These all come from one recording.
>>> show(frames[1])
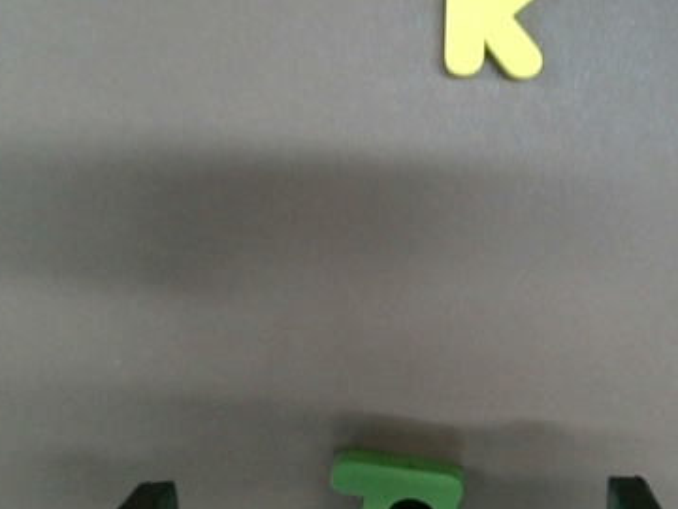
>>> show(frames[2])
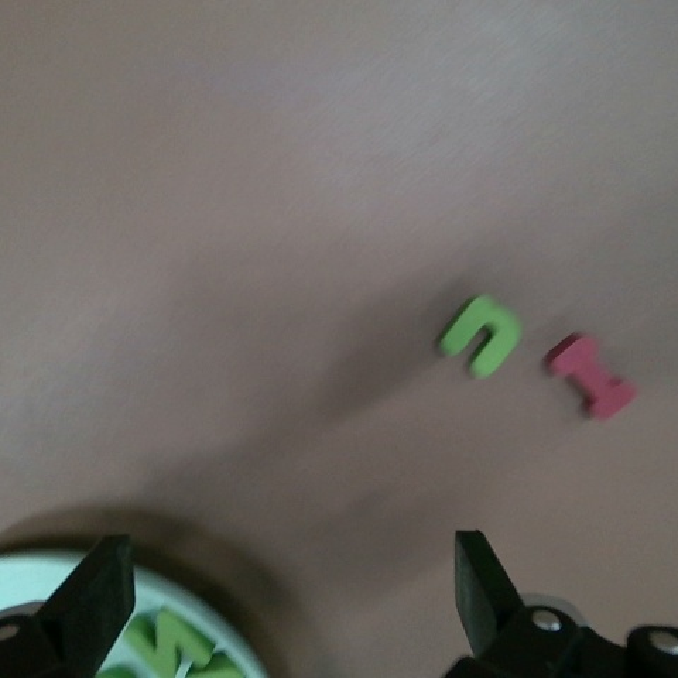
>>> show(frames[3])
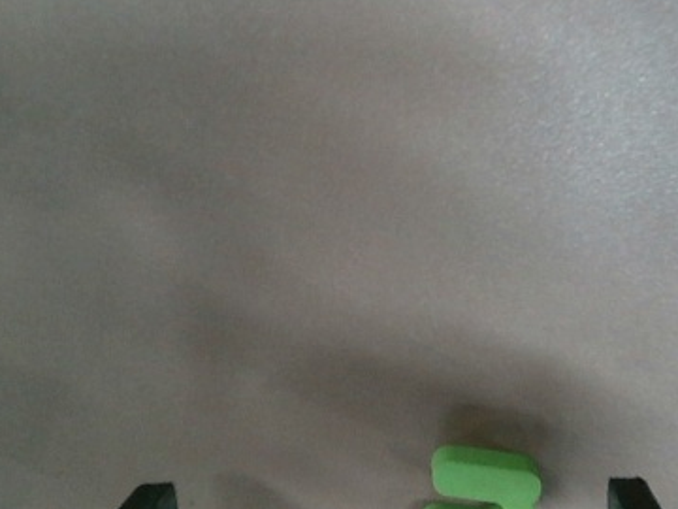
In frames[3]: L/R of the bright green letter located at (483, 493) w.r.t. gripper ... Right.
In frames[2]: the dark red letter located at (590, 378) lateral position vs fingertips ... Right: 11 cm.
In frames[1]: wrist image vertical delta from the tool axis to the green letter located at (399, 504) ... Down: 1 cm.
